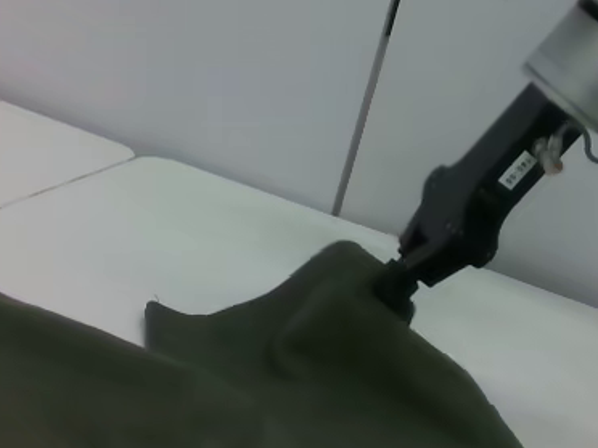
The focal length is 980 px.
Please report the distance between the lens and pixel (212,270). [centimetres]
66 cm.
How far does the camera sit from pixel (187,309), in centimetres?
59 cm.
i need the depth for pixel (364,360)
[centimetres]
53 cm.
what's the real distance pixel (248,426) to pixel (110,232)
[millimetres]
255 mm.
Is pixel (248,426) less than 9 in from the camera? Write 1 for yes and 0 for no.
0
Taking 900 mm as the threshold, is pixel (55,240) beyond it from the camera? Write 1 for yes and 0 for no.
0
